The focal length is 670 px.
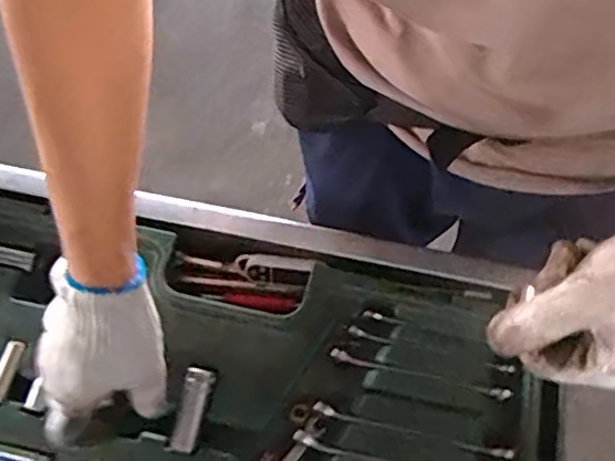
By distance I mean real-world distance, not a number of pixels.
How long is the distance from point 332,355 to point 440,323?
0.341 feet

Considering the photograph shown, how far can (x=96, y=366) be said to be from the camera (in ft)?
1.578

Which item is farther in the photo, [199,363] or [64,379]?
[199,363]

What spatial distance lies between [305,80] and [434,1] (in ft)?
0.911

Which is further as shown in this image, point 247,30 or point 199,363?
point 247,30

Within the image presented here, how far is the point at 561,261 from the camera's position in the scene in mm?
411

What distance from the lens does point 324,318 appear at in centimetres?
60.7

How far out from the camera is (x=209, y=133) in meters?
1.803

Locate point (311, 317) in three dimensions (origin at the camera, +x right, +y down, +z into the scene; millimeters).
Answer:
(4, 79, 607)

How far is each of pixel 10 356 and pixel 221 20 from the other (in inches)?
59.94

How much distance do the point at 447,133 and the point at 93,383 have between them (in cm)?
31.6

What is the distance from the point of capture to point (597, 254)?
1.215 feet

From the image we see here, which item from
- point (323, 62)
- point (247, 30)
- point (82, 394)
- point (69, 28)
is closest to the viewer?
point (69, 28)

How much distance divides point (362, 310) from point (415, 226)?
15.7 centimetres

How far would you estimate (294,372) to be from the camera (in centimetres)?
59.0

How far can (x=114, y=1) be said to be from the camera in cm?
38.3

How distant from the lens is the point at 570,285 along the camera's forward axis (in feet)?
1.203

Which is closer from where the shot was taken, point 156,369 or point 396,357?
point 156,369

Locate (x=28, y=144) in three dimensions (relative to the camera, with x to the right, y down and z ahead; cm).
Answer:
(-79.1, -24.5, 189.3)

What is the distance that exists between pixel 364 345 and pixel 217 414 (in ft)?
0.472

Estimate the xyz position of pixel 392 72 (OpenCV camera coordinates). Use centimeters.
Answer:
(6.0, -11.2, 46.9)

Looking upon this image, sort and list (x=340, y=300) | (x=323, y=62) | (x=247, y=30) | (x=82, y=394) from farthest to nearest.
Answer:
(x=247, y=30) → (x=340, y=300) → (x=323, y=62) → (x=82, y=394)

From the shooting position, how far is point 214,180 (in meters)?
1.674
